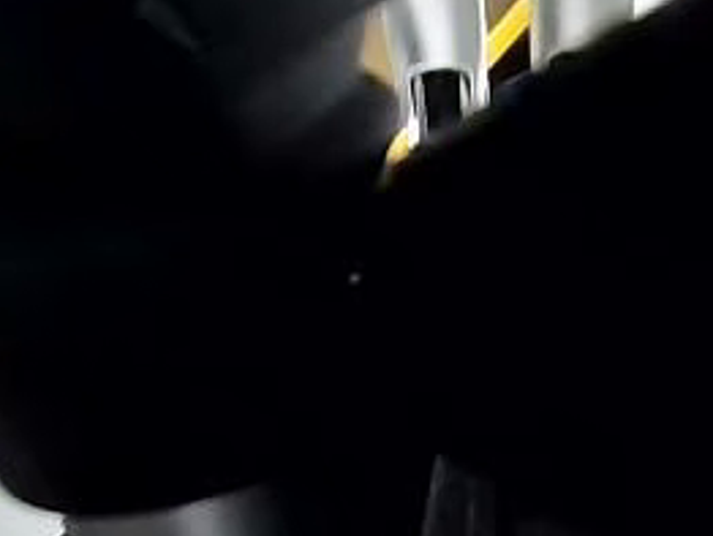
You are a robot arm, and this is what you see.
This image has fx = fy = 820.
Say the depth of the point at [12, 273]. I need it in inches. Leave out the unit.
2.5

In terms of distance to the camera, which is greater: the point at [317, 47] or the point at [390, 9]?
point at [390, 9]

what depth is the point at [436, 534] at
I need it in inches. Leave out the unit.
3.4

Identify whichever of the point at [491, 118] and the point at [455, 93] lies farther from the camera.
point at [455, 93]

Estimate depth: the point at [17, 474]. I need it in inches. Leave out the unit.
3.0

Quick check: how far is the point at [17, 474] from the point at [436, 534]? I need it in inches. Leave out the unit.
1.5

